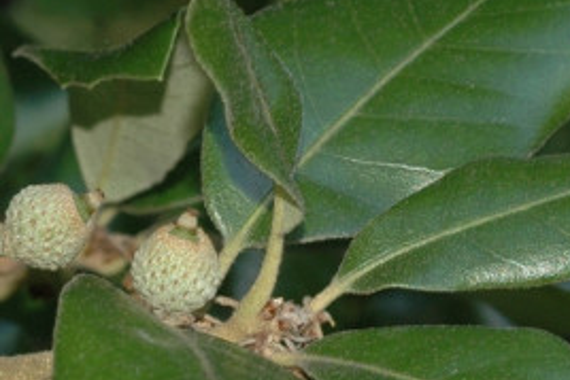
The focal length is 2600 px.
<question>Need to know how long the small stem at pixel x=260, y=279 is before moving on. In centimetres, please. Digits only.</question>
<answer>1.6</answer>
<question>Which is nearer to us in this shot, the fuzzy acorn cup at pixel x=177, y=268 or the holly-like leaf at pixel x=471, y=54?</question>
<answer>fuzzy acorn cup</answer>
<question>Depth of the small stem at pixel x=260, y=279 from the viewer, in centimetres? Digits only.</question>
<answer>28.6</answer>
